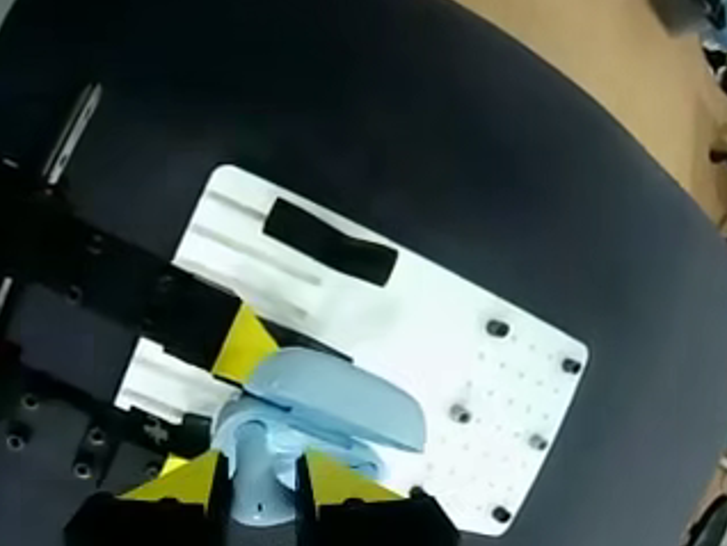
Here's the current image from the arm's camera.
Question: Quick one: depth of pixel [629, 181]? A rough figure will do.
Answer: 14 in.

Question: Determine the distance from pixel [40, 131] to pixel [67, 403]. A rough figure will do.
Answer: 7 in.

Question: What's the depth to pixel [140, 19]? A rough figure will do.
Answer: 9 in.

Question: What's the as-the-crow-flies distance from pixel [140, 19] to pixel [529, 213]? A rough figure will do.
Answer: 11 in.

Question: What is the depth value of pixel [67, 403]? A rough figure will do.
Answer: 4 in.

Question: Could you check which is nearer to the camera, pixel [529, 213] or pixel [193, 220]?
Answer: Pixel [193, 220].

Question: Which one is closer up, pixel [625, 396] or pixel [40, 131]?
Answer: Pixel [40, 131].

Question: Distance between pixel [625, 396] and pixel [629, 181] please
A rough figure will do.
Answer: 7 in.

